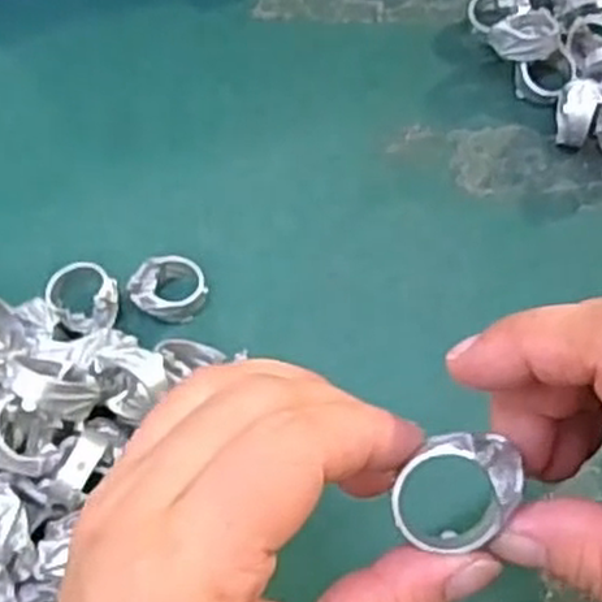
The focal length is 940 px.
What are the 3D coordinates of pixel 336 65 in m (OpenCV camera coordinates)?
(0.015, -0.102, 0.403)

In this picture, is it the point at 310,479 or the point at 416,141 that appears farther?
the point at 416,141

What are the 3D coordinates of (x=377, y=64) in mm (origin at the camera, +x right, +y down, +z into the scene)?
(33, -102, 401)

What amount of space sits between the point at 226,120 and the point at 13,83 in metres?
0.100

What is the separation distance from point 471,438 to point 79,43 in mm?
297

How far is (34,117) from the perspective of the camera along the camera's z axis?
0.411 meters

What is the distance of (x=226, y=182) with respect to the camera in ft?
1.243

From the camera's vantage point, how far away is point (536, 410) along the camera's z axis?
0.717 feet

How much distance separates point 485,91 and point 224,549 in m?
0.259

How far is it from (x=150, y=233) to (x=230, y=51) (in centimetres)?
9.7

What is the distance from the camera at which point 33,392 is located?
295mm

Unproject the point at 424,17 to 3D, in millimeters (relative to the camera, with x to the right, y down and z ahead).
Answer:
(55, -126, 411)

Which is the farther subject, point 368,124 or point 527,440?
point 368,124

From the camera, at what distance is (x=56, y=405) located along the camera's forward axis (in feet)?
0.974

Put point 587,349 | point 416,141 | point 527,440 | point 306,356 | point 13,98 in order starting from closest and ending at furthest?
point 587,349
point 527,440
point 306,356
point 416,141
point 13,98

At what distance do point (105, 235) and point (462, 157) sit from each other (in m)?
0.145

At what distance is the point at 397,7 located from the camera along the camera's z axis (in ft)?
1.364

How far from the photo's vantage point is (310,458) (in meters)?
0.196

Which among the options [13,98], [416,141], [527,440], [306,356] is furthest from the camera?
[13,98]

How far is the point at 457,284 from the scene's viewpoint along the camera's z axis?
1.141ft

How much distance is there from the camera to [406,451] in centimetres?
21.3

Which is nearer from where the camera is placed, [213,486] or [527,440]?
[213,486]

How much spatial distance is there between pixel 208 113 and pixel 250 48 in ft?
0.127
